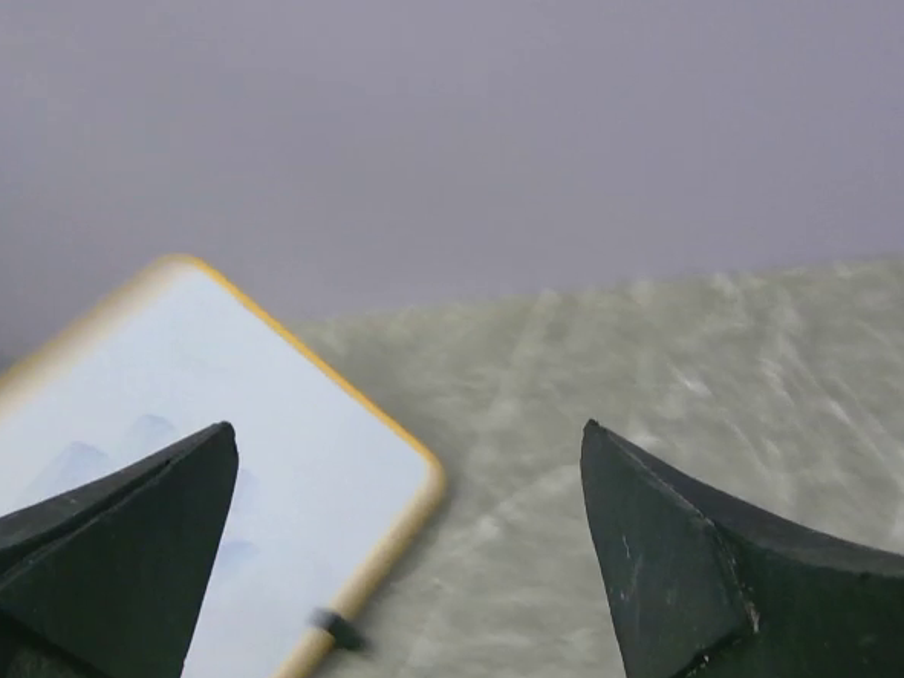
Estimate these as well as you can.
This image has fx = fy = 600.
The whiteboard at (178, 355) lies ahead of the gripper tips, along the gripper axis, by 21.0 centimetres.
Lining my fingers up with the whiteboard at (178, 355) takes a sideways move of 18.3 centimetres left.
